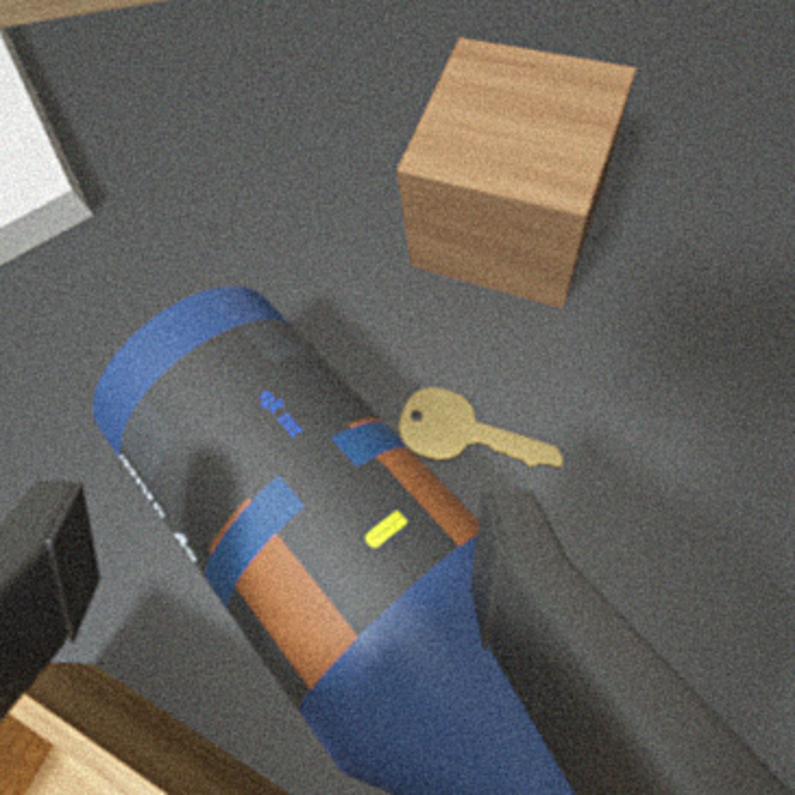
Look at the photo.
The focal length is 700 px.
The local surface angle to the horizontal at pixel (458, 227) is 90 degrees.
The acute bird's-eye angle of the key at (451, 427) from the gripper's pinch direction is 21 degrees.
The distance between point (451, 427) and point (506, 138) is 8.8 centimeters.
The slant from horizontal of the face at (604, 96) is 0 degrees.
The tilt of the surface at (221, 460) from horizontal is 14 degrees.
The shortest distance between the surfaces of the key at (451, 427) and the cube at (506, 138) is 4.1 centimeters.
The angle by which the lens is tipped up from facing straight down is 21 degrees.
